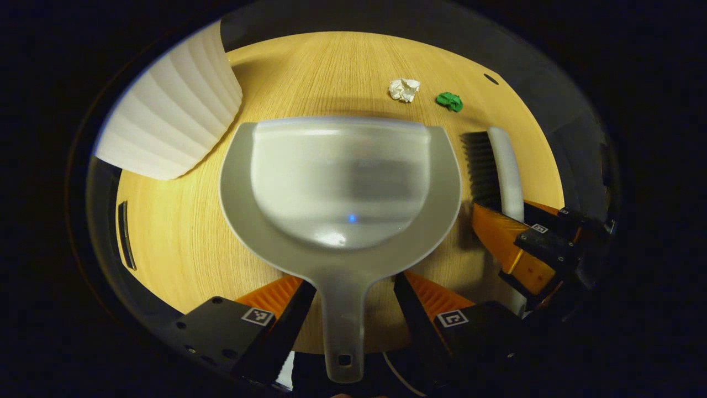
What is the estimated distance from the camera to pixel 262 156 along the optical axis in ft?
0.560

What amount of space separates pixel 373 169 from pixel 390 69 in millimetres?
276

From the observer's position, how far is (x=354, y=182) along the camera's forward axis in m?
0.174

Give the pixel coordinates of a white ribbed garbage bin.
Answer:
(165, 122)

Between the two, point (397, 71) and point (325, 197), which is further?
point (397, 71)

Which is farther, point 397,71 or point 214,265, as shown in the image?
point 397,71

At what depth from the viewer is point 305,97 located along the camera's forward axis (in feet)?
0.703

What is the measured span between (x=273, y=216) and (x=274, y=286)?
0.079 m

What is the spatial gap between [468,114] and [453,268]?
0.300m

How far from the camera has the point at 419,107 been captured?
22.7 centimetres

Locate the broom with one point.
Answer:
(500, 166)

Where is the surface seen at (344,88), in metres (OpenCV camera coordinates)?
(-0.014, -0.204, 0.226)

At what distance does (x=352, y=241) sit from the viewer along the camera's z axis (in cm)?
16.3

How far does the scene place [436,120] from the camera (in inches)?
8.84

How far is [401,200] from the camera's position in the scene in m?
0.172

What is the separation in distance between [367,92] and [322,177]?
18.4 centimetres

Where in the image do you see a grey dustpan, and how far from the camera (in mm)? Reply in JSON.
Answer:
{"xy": [343, 182], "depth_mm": 173}

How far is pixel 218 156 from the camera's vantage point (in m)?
0.189

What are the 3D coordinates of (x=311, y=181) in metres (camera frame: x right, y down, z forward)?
(-0.041, -0.024, 0.171)

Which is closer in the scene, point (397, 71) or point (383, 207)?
point (383, 207)
